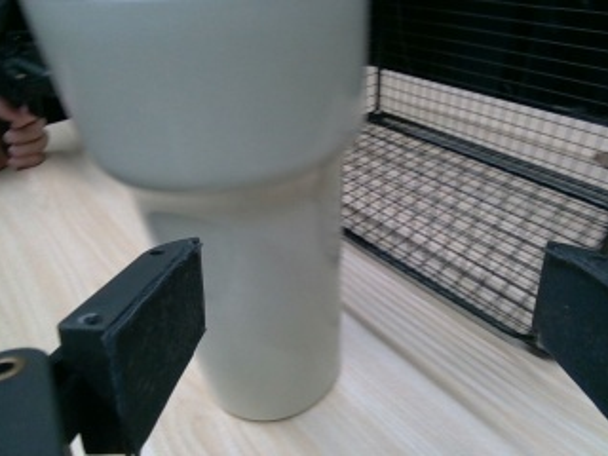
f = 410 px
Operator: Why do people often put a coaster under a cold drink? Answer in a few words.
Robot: To protect the table from moisture
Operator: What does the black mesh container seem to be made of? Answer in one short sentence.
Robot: It seems to be made of thin metal wire.
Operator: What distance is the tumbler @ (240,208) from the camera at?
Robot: It's roughly 0.133 m from the lens.
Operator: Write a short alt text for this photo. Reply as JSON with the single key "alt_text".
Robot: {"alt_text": "A pale tumbler-like object standing between dark gripper fingers on a light wooden surface, with a black wire mesh basket behind it"}
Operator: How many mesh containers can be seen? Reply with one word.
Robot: One
